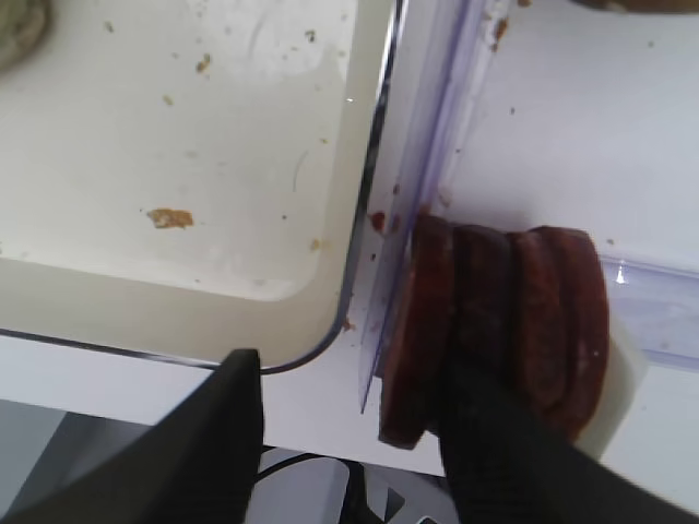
Q: Say the depth of point (x=354, y=449). Roughly is fine. Reply in plain English.
A: Estimated at 214 mm.
Q: Give an estimate of the distance between point (x=333, y=153) and point (x=354, y=449). Roughly is fine. Reply in plain English.
A: That's roughly 124 mm.
Q: Point (x=58, y=389) and point (x=56, y=50): which is further from the camera? Reply in plain English.
A: Point (x=58, y=389) is further away.
Q: Tell me the distance from the viewpoint to point (x=566, y=67). Roughly is fine. Reply in plain English.
A: That's 140 mm.
Q: Estimate the real-world distance between point (x=58, y=389) and point (x=310, y=168). Roughly is fine. Reply in plain English.
A: Somewhere around 137 mm.
